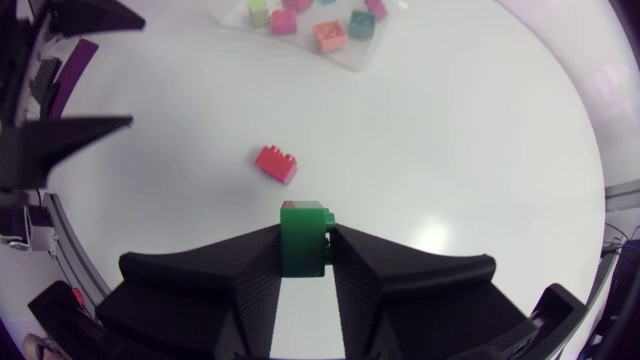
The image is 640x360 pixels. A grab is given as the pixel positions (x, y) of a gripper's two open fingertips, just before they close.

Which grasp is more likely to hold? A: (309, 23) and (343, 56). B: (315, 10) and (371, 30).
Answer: A

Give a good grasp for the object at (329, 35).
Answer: [[309, 28], [352, 44]]

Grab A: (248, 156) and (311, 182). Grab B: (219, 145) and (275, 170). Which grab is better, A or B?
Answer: A

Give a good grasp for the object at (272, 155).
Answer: [[268, 187], [292, 147]]

